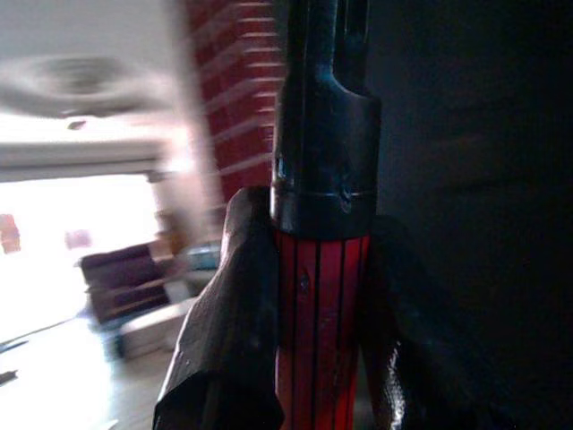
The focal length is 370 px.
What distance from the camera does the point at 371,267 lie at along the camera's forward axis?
76 millimetres

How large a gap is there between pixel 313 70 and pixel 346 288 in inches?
1.64

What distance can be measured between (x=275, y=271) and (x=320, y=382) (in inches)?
1.15

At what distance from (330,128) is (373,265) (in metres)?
0.03

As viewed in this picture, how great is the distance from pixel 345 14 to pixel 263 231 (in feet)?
0.14

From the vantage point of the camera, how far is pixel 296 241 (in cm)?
7.1

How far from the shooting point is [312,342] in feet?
0.25

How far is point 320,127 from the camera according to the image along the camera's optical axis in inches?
2.55

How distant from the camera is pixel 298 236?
69 millimetres

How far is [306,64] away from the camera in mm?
64

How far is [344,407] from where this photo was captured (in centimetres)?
8.4

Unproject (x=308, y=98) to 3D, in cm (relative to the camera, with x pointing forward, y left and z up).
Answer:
(6.5, -0.3, 2.0)

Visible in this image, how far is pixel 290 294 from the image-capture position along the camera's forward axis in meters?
0.07

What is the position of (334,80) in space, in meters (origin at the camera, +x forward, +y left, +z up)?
(0.064, -0.008, 0.024)

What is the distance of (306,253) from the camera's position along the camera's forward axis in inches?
2.76

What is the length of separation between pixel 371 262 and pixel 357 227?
0.01m

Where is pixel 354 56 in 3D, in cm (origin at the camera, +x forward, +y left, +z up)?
(6.6, -1.2, 2.9)
